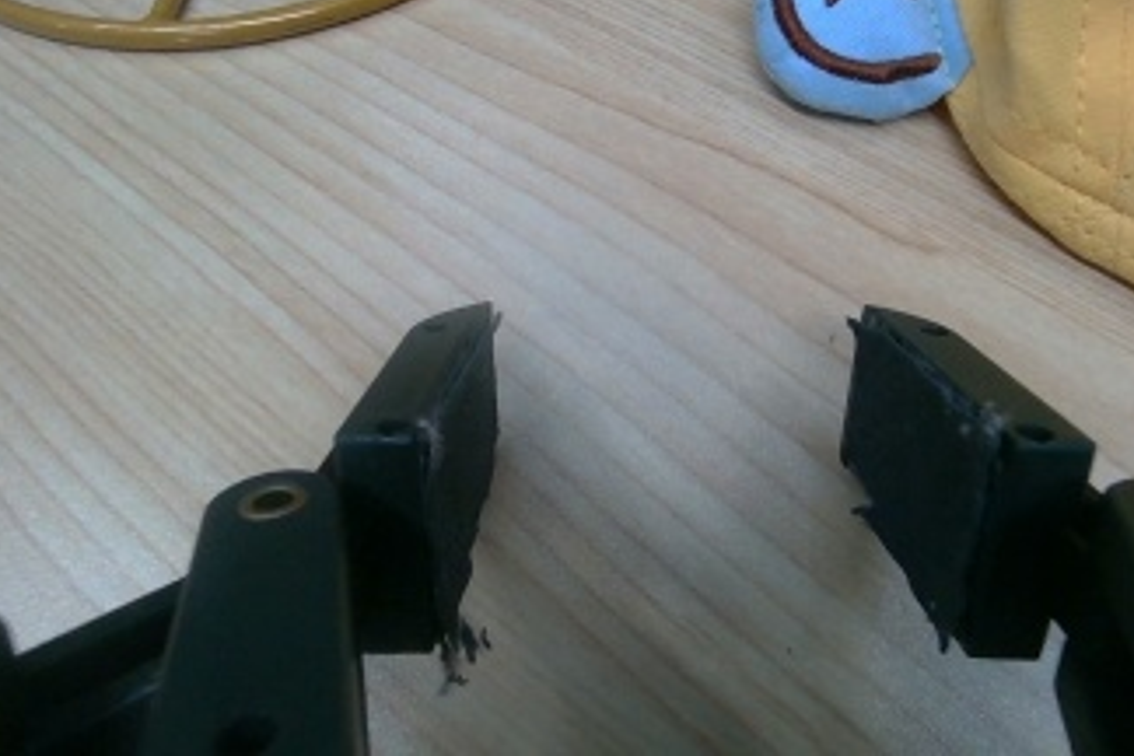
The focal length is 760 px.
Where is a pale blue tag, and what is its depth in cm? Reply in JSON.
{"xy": [862, 47], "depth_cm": 13.4}
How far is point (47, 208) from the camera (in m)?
0.133
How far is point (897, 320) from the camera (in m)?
0.088
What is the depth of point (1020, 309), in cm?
12.3
